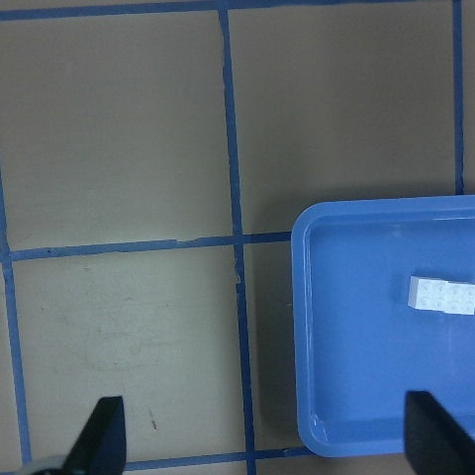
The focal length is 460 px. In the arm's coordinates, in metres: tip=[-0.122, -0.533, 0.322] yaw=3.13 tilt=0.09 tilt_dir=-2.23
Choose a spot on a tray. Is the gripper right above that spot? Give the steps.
Tray: pixel (366, 348)
Where the gripper would land: (222, 282)
Gap right in the picture ≈ 0.155 m
Gap up in the picture ≈ -0.076 m
Picture right, in the arm's axes = (cos(yaw), sin(yaw)) = (cos(3.13), sin(3.13)) = (-1.000, 0.012)
Picture up, in the arm's axes = (-sin(yaw), cos(yaw)) = (-0.012, -1.000)
Move = gap right · picture right + gap up · picture up = 0.155 · (-1.000, 0.012) + (-0.076) · (-0.012, -1.000) = (-0.154, 0.078) m
New position = tip + move = (-0.122, -0.533) + (-0.154, 0.078) = (-0.276, -0.455) m
Length of the move = √((-0.154)² + 0.078²) = 0.173 m
Lined up (within 0.02 m)? 0.173 ≥ 0.02, so no
